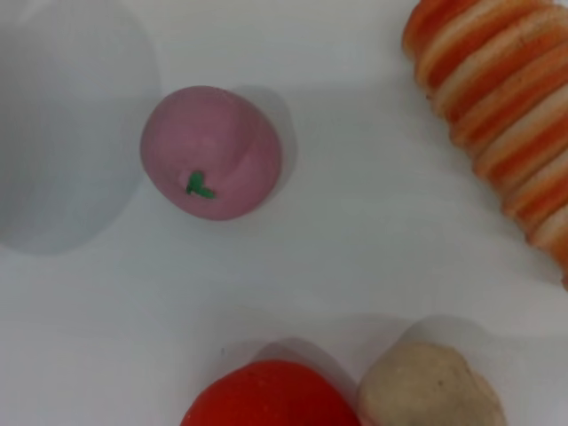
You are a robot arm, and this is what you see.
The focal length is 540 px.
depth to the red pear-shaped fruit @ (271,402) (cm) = 21
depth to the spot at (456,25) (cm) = 21
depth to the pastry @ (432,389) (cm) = 20
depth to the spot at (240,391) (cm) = 22
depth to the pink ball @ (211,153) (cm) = 23
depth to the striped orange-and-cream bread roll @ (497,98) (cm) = 20
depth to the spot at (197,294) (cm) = 28
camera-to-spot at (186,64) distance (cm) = 30
